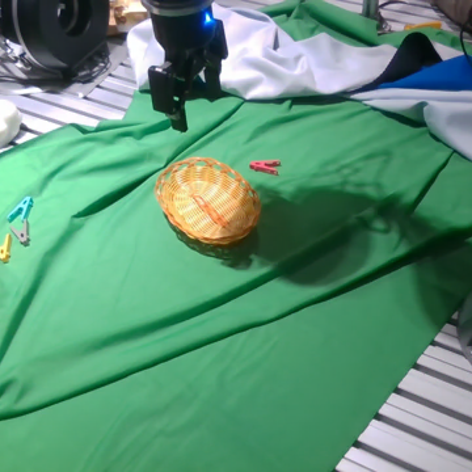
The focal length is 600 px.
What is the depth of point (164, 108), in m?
0.75
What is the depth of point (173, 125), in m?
0.80
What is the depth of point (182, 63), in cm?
74.6
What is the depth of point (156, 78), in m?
0.73
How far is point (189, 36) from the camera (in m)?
0.71
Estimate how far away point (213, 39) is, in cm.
81.5
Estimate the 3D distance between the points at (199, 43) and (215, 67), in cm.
9.5
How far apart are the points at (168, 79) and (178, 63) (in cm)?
2.8
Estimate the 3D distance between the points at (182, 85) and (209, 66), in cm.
8.8
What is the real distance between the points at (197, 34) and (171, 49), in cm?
3.7
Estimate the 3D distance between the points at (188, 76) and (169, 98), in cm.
4.0
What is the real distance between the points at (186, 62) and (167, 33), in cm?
4.9
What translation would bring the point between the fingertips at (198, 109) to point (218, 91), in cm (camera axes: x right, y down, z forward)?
2.5, -3.0, 1.9
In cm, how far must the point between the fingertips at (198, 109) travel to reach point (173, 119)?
6.0
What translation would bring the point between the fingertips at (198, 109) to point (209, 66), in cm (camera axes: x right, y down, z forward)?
1.5, -5.9, -0.4
